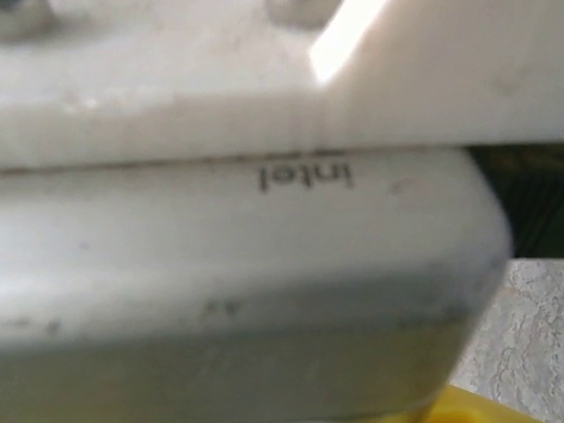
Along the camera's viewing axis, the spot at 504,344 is 233 mm out.
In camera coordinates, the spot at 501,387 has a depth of 230 mm.
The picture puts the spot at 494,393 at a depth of 231 mm.
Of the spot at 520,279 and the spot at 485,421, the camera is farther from the spot at 520,279.
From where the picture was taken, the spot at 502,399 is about 228 mm away.
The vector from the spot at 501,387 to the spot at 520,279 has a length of 54 mm.
